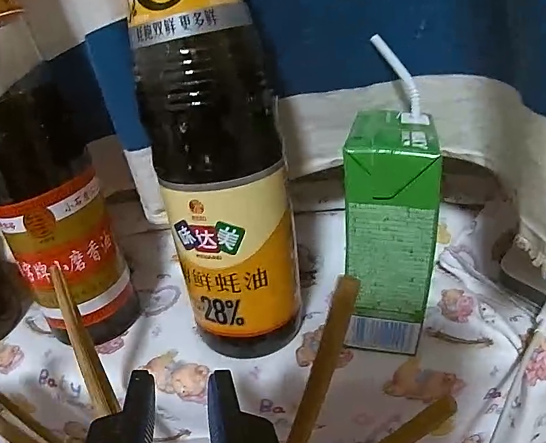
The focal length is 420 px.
Q: how far past pixel [523, 205] is pixel [47, 5], depth-wise
In centimetres, please. Round it. Format: JSON
A: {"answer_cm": 5}
Q: depth from camera for pixel [325, 410]
In centimetres, please. Round it. Format: JSON
A: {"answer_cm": 20}
Q: What depth would a depth sensor at the camera report for pixel [450, 32]? In centimetres, please. Round it. Format: JSON
A: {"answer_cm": 18}
Q: From the camera's point of view, is pixel [116, 70] more than 10 cm away? Format: JSON
A: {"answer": true}
